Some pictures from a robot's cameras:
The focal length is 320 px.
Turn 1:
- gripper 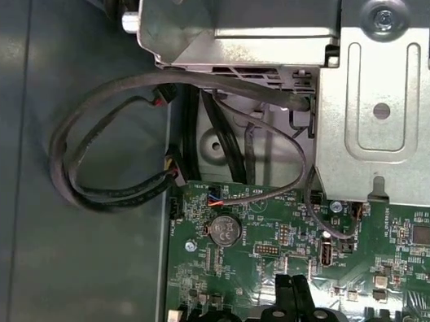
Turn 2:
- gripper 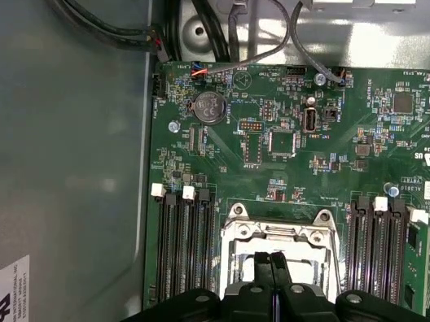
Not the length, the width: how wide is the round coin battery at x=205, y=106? Looks like 0.9 inches.
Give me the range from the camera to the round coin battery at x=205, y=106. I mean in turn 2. I'd estimate 8.2 inches.
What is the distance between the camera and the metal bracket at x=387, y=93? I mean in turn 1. Maybe 4.9 inches.
